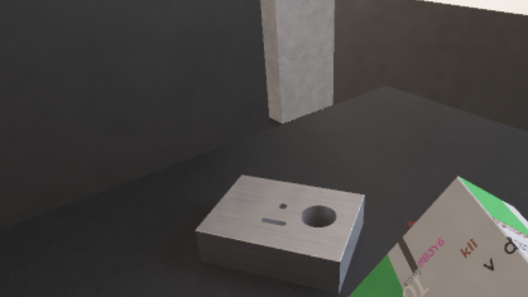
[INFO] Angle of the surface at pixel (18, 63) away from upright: 0°
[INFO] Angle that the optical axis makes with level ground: 28°
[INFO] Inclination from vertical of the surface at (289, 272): 0°
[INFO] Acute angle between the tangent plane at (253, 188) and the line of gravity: 90°
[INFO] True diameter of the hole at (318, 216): 27 mm
